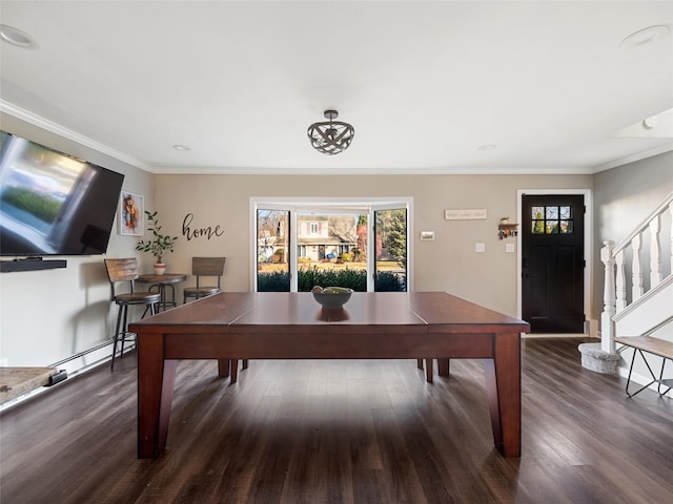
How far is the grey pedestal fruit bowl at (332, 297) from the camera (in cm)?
219.5
